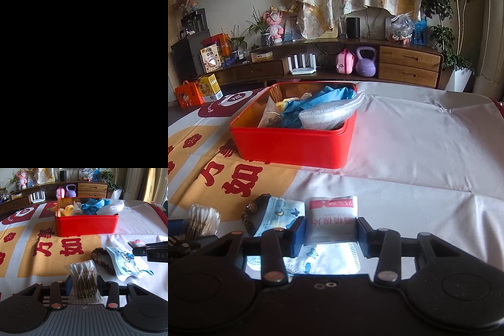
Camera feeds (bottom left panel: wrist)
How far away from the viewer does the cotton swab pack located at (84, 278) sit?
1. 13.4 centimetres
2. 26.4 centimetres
1.
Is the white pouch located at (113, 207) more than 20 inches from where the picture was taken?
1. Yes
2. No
2.
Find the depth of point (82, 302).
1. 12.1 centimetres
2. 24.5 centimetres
1.
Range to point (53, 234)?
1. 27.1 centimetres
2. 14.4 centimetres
1.
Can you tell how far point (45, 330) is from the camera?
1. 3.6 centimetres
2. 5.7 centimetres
1.
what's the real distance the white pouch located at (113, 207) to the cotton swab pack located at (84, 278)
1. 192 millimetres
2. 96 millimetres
1.
